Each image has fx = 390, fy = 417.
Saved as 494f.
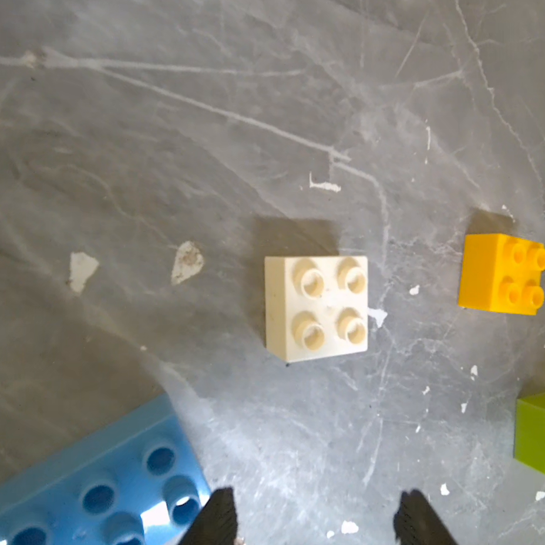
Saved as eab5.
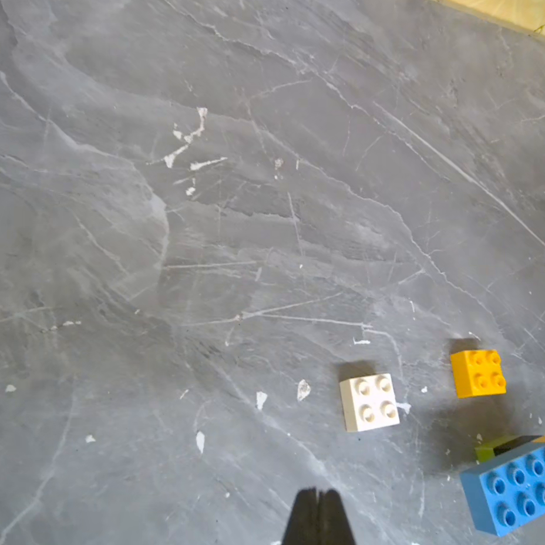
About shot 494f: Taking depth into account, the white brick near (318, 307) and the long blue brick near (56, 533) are 9 cm apart.
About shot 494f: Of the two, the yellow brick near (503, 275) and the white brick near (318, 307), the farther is the yellow brick.
